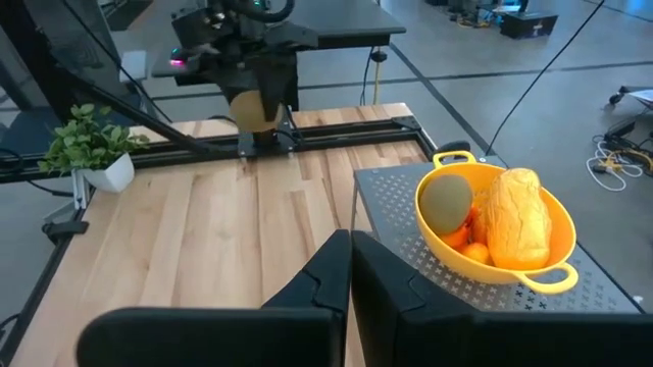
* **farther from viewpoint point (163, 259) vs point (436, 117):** point (436, 117)
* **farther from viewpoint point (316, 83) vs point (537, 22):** point (537, 22)
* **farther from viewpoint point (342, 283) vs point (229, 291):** point (229, 291)
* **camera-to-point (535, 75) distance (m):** 3.14
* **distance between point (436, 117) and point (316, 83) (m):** 1.12
